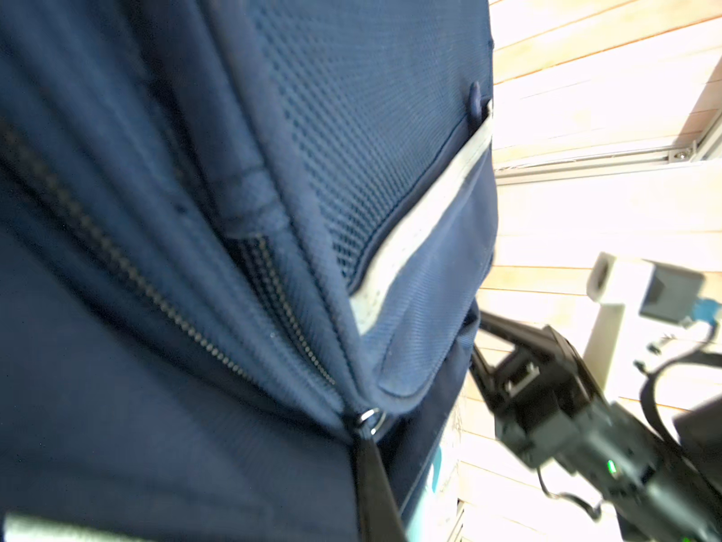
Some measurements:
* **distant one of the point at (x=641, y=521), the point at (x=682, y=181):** The point at (x=682, y=181).
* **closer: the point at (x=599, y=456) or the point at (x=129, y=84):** The point at (x=129, y=84).
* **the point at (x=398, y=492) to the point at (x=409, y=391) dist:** 3.3 cm.
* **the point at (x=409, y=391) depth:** 9.9 cm.
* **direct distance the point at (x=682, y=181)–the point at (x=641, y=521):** 69.9 cm.
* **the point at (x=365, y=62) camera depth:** 6.8 cm.
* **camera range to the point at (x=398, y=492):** 10.1 cm.
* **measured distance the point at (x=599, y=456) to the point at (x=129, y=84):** 28.1 cm.
